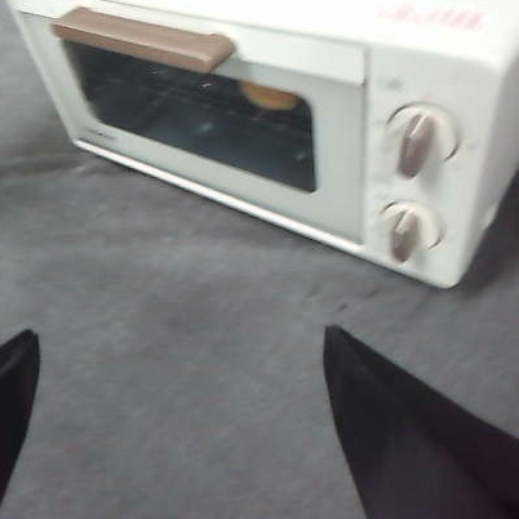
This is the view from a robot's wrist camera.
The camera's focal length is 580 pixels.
Query: Along the viewing direction, how far away is the oven @ (271, 80), in cm?
Result: 34.9 cm
Query: Would you say the oven @ (271, 80) is left or right of the gripper?
Result: right
Query: Up or down, and how much, to bring the fingers in line with the oven @ (271, 80) in the wrist camera picture, in cm?
Result: 1.7 cm up
